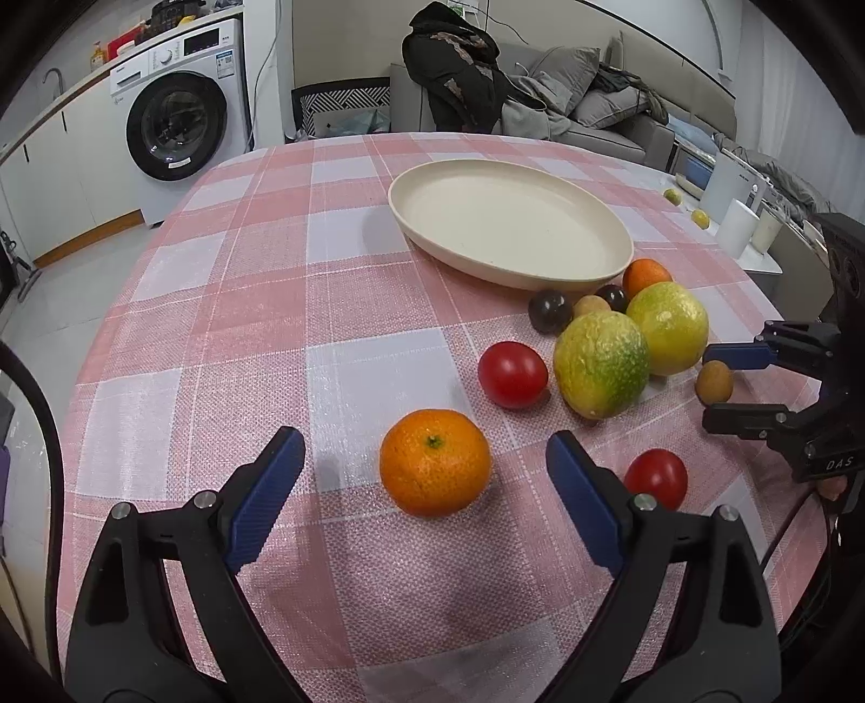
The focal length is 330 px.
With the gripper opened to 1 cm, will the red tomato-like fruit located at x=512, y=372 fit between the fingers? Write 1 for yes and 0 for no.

0

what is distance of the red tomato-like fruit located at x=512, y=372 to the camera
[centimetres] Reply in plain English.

The camera sees the red tomato-like fruit located at x=512, y=372 at a depth of 13.5 cm.

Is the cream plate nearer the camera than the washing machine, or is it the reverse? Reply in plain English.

In this photo, of the cream plate and the washing machine, the one closer to the camera is the cream plate.

